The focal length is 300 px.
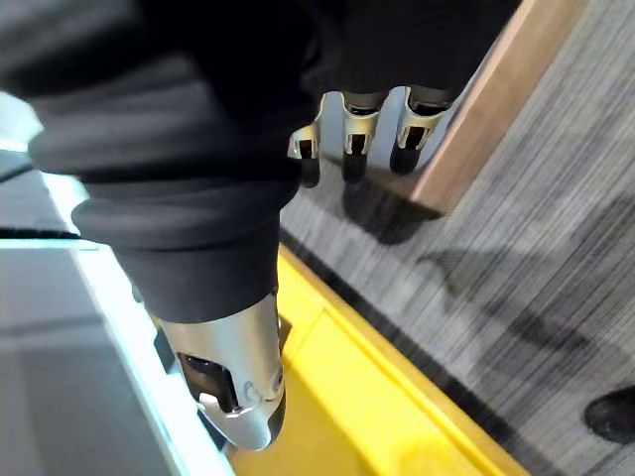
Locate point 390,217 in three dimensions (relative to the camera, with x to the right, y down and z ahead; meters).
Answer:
(0.176, -0.070, 0.659)

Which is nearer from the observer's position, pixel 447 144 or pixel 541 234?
pixel 447 144

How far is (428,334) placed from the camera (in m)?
0.611

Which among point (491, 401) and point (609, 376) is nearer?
point (609, 376)

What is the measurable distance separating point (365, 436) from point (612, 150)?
56.8 cm

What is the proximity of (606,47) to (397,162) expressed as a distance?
1.789 ft

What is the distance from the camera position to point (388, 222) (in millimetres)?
663

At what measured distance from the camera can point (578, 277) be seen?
0.472 m

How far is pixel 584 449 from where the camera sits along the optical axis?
18.14 inches

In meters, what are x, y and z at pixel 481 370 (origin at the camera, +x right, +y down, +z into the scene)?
(0.314, 0.222, 0.552)

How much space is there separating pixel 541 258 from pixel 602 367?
183 millimetres

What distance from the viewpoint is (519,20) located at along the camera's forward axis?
1.156 ft

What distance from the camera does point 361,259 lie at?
27.66 inches

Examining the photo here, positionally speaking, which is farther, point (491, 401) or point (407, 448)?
point (491, 401)

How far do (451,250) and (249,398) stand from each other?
0.587m

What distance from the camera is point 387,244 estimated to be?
664 millimetres

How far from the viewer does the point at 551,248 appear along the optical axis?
493 mm

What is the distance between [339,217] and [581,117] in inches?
18.23

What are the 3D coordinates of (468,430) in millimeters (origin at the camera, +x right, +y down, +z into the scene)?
(200, 229, 379)

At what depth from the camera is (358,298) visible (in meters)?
0.710
